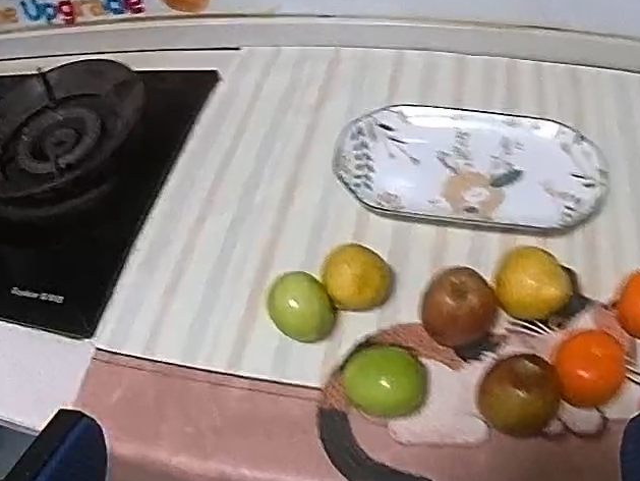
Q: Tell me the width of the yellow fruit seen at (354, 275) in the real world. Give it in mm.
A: 61 mm.
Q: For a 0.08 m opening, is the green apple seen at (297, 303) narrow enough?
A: Yes.
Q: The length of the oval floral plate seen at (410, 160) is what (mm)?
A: 283 mm.
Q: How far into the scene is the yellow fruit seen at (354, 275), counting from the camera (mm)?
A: 527 mm.
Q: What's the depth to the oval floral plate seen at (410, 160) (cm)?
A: 65.9 cm.
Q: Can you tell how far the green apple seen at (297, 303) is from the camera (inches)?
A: 20.1 in.
